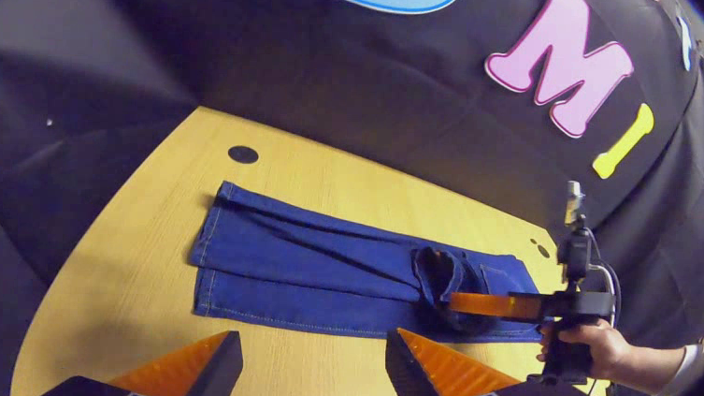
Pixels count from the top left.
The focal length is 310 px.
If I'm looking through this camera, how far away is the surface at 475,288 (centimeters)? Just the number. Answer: 44.6
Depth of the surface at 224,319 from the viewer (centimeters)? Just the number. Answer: 26.8
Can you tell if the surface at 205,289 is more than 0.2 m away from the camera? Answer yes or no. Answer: yes
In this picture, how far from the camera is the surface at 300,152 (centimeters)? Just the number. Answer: 55.3
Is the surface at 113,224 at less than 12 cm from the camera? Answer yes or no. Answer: no
